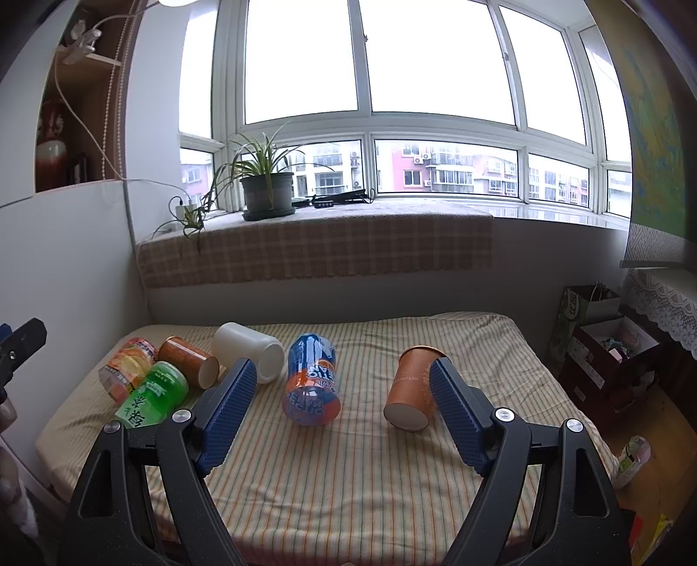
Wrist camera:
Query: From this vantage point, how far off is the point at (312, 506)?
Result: Maybe 18.2 cm.
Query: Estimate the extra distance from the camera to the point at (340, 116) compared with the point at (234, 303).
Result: 48.1 cm, approximately.
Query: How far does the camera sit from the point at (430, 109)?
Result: About 109.1 cm.
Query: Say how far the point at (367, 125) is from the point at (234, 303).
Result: Estimated: 101.0 cm.
